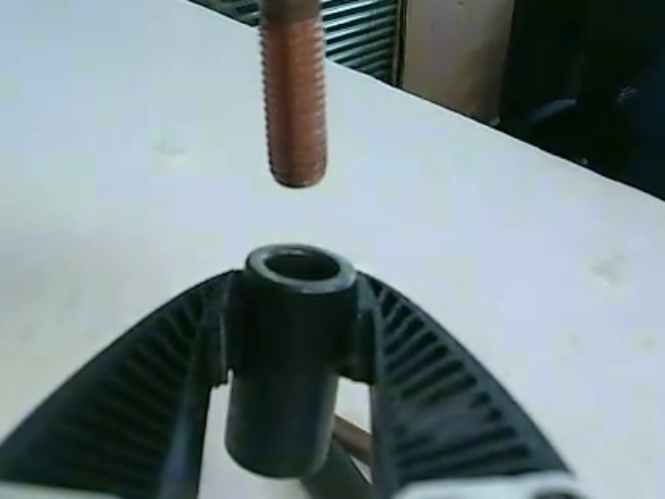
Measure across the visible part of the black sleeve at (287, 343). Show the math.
Real size ≈ 4.2 cm
Opposite edges: (252, 471), (314, 249)
Size in the image = √((314 − 252)² + (471 − 249)²) = 230 px
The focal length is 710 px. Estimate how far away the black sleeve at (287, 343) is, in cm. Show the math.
Distance = focal length × real size / size in the image = 710 × 4.2 / 230 = 13.0 cm
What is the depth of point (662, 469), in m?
0.28
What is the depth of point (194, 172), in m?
0.42
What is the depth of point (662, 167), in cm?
66.7
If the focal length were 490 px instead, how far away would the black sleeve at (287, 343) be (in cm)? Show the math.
Distance = focal length × real size / size in the image = 490 × 4.2 / 230 = 8.9 cm
